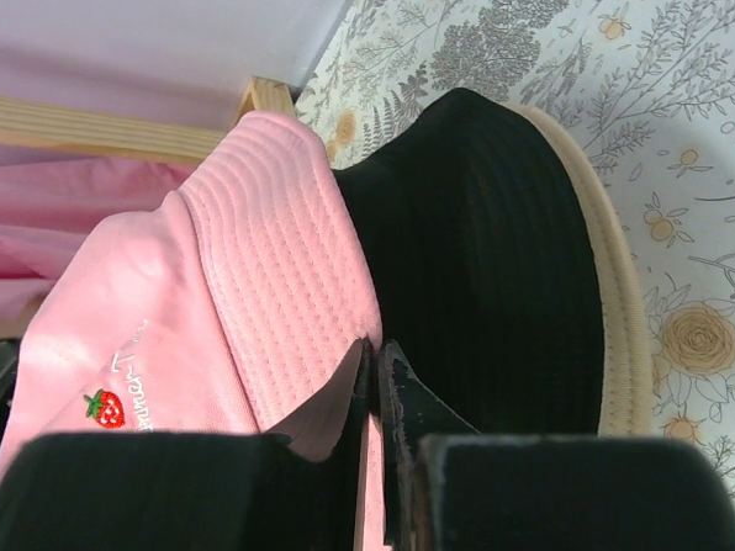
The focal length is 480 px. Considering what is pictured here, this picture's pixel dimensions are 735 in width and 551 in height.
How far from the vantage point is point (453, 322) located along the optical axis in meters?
0.168

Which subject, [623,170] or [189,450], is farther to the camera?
[623,170]

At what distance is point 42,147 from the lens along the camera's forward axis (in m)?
0.473

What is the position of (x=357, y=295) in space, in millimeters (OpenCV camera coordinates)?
(-3, 6, 152)

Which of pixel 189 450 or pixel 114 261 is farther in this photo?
pixel 114 261

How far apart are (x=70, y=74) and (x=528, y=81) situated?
51.3cm

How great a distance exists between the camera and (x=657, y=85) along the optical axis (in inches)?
10.96

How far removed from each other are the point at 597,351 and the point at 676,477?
0.449ft

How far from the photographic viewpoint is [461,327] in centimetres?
16.7

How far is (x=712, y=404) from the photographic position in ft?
0.844

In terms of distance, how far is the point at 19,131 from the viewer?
0.457m

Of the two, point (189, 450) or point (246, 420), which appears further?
point (246, 420)

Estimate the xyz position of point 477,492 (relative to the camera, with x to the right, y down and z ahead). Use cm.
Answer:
(0.7, 1.4, 3.1)

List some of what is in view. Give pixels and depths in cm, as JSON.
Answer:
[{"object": "pink brim", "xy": [289, 287], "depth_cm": 16.5}]

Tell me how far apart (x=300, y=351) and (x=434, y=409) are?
8.1 centimetres

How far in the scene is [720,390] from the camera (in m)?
0.254

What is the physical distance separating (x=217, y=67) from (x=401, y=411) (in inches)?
24.79

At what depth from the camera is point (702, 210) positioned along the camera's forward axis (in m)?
0.260
